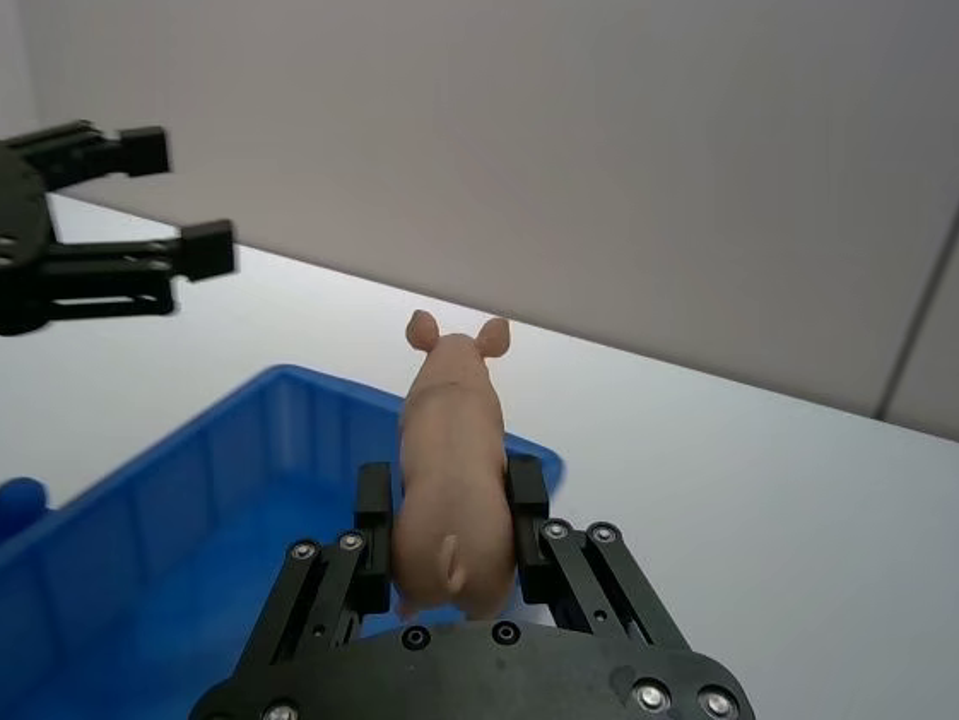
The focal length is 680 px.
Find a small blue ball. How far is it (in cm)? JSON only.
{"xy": [14, 500], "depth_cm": 32.7}
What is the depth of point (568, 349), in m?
0.584
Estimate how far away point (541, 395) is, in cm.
51.5
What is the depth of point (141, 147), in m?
0.274
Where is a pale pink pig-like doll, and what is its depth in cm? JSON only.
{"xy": [450, 454], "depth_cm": 15.7}
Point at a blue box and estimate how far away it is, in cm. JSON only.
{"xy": [228, 474], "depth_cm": 36.5}
